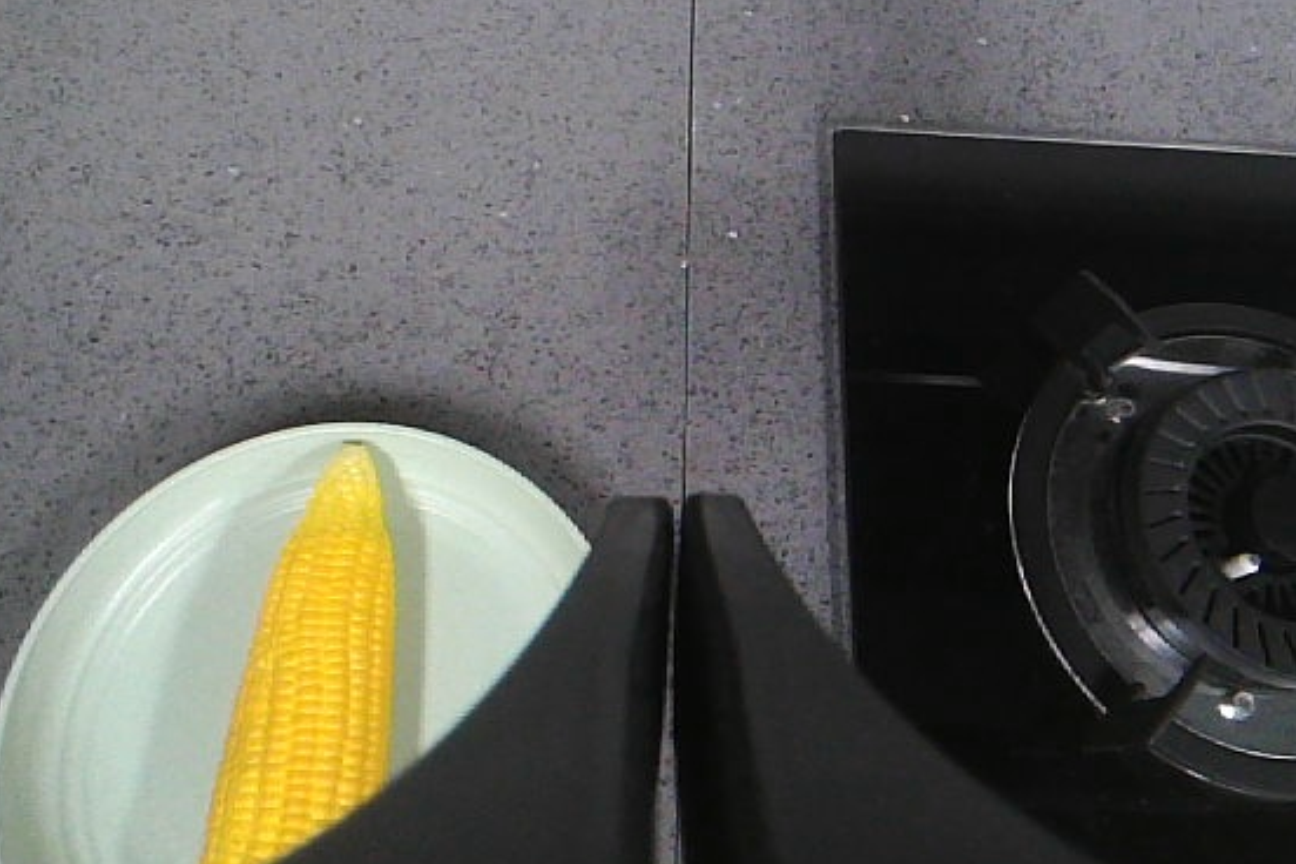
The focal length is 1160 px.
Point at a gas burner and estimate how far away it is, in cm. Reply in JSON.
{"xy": [1222, 482], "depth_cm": 40.8}
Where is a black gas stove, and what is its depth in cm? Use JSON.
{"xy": [1137, 365], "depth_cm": 43.4}
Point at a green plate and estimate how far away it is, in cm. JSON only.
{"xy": [113, 710], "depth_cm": 36.6}
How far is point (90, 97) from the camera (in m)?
0.461
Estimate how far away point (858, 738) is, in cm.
7.4
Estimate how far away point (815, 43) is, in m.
0.502
